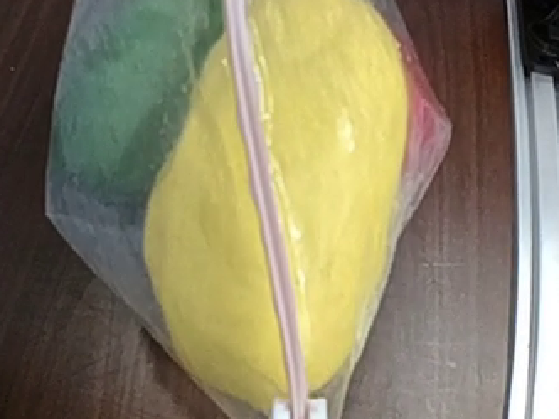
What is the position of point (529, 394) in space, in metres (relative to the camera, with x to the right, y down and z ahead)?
(0.166, 0.127, 0.343)

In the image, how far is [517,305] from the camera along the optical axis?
367 mm

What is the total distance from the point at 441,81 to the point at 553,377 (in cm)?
24.6

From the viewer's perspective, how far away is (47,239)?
36.1 cm

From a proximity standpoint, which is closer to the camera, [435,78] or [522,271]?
[522,271]

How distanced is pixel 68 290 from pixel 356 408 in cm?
19.6

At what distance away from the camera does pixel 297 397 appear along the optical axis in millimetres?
91

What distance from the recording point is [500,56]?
0.458 metres

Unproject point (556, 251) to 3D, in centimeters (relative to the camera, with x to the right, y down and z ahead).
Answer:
(20.4, 3.4, 38.5)

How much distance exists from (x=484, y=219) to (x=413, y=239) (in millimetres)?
58

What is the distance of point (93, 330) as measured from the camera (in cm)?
34.1

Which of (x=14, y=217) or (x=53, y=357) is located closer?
(x=53, y=357)

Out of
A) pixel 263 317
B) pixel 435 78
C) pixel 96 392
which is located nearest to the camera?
pixel 263 317

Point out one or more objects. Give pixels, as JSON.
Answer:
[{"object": "zipper", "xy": [246, 108]}]

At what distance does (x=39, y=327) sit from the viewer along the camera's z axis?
0.338 metres

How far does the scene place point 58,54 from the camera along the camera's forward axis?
1.385 ft

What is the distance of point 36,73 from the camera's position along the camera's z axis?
41.4 cm

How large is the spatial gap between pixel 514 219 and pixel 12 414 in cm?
36.9
